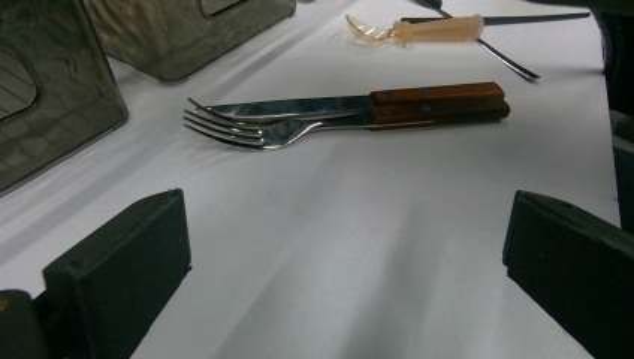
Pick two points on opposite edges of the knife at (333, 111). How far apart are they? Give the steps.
Actual span ≈ 18.1 cm
Edges: (226, 118), (505, 101)
Apparent span = √((505 - 226)² + (118 - 101)²) = 280 px
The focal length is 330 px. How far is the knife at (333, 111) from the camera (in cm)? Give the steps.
Distance = focal length · actual span / apparent span = 330 · 18.1 / 280 = 21.3 cm
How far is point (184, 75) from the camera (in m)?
0.209
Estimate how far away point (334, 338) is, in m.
0.122
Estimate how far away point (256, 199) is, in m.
0.158
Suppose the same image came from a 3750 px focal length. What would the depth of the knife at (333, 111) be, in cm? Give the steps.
Distance = focal length · actual span / apparent span = 3750 · 18.1 / 280 = 242.4 cm
